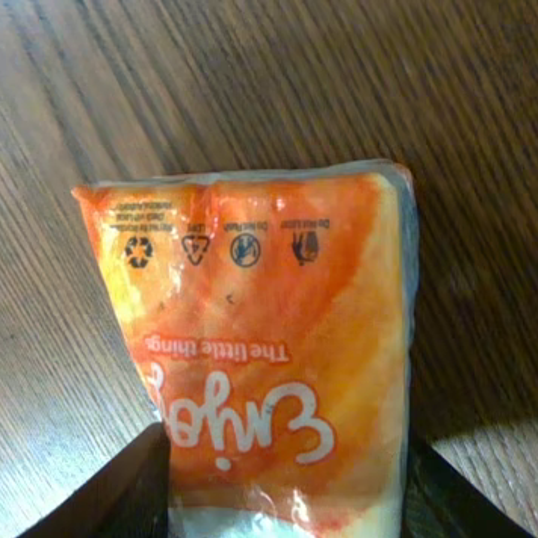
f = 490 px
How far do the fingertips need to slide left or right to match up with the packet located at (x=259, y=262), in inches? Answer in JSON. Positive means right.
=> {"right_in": -0.1}
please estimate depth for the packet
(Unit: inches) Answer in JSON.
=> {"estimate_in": 2.8}
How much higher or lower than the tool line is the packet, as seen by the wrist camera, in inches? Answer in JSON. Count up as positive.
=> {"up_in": 1.7}
